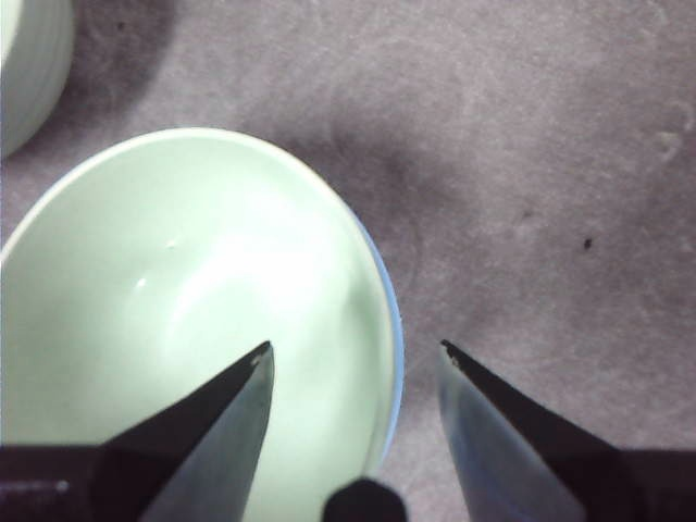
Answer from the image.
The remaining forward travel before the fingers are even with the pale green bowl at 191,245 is 3 inches.
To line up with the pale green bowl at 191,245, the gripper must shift left.
